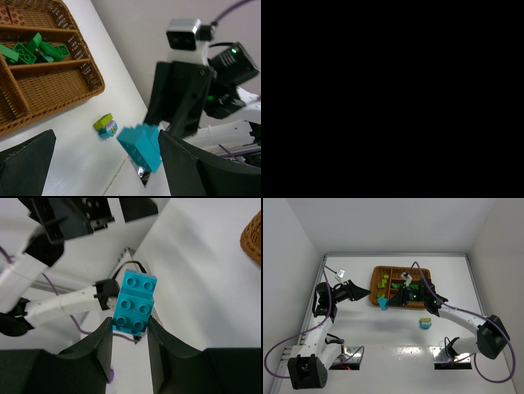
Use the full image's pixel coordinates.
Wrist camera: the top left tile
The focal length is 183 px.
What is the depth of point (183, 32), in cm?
24.8
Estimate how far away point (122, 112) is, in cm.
69.1
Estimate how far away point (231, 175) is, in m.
0.059
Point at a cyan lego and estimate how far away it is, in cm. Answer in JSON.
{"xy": [140, 146], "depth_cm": 20.5}
